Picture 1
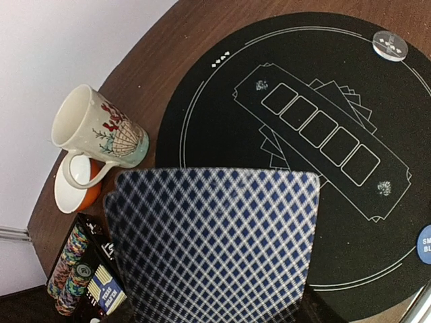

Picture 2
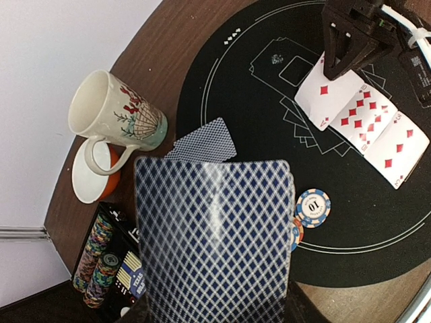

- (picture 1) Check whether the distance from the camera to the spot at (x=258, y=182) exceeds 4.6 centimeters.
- Yes
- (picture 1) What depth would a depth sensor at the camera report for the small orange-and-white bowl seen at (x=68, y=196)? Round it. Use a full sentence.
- The depth at the small orange-and-white bowl seen at (x=68, y=196) is 36 centimeters.
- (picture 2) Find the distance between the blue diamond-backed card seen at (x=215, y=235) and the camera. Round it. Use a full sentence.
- Along the camera's viewing axis, the blue diamond-backed card seen at (x=215, y=235) is 7 centimeters out.
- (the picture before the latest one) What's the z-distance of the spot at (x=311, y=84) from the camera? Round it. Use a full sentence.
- Seen from the camera, the spot at (x=311, y=84) lies at a depth of 29 centimeters.
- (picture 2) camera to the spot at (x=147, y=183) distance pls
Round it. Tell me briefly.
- The depth of the spot at (x=147, y=183) is 7 centimeters.
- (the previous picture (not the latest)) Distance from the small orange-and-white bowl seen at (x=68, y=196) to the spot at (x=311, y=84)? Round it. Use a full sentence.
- As the crow flies, the spot at (x=311, y=84) to the small orange-and-white bowl seen at (x=68, y=196) is 45 centimeters.
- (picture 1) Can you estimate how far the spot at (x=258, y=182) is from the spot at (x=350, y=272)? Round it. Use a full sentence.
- Measured point to point, the spot at (x=350, y=272) and the spot at (x=258, y=182) are 23 centimeters apart.
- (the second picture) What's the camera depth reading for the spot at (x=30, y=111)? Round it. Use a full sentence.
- From the lens, the spot at (x=30, y=111) is about 36 centimeters away.
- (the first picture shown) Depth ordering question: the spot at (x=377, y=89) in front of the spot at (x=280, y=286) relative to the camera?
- No
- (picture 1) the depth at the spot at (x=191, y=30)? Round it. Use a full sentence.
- The spot at (x=191, y=30) appears at a camera distance of 41 centimeters.
